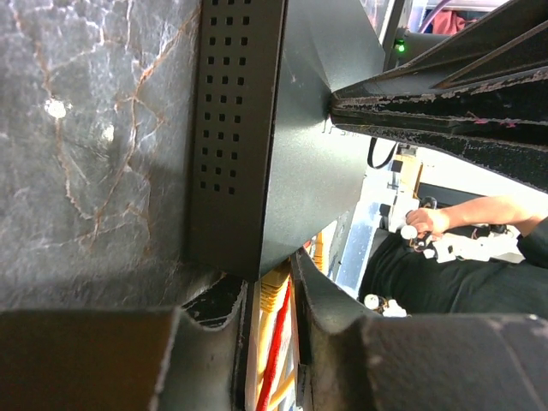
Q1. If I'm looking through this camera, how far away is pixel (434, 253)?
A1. approximately 934 mm

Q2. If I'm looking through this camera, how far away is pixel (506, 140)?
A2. approximately 91 mm

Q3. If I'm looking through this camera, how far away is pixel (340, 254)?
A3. approximately 413 mm

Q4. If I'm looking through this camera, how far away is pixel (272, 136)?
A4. approximately 90 mm

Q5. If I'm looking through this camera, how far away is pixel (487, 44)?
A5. approximately 117 mm

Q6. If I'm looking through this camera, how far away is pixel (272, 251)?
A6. approximately 106 mm

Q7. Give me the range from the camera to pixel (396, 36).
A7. approximately 355 mm

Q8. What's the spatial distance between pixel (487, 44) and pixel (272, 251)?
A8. approximately 105 mm

